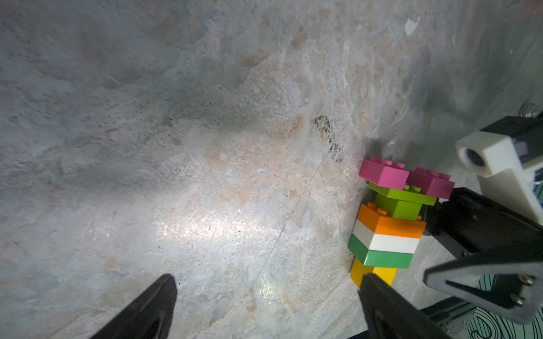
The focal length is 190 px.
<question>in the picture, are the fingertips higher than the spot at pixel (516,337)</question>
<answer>Yes.</answer>
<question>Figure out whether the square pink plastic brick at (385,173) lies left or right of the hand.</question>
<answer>Right.</answer>
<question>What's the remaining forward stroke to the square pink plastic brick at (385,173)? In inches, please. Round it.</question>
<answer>4 in.</answer>
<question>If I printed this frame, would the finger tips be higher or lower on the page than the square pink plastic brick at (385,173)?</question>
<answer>Lower.</answer>
